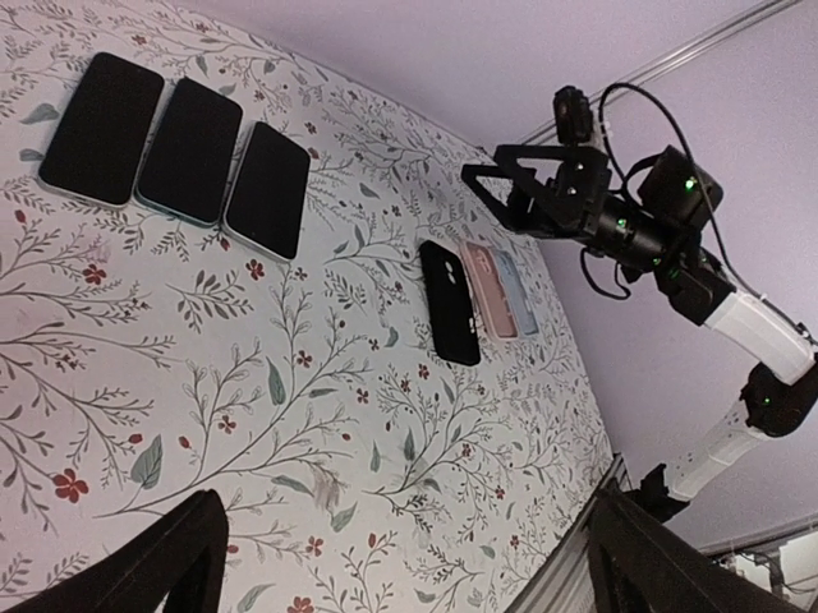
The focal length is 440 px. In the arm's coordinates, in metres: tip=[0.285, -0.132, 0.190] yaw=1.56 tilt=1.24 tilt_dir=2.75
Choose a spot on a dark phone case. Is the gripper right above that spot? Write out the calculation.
Dark phone case: pixel (450, 300)
Where the gripper would land: (162, 524)
Offset right in the image ~ 0.269 m
Offset up in the image ~ 0.292 m
Image right, in the arm's axes = (cos(yaw), sin(yaw)) = (cos(1.56), sin(1.56)) = (0.011, 1.000)
Image up, in the arm's axes = (-sin(yaw), cos(yaw)) = (-1.000, 0.011)
Move = offset right * image right + offset up * image up = 0.269 * (0.011, 1.000) + 0.292 * (-1.000, 0.011) = (-0.289, 0.272) m
Goal = tip + move = (0.285, -0.132) + (-0.289, 0.272) = (-0.004, 0.140) m
Length of the move = sqrt((-0.289)**2 + 0.272**2) = 0.397 m
Lined up (within 0.02 m)? 0.397 >= 0.02, so no
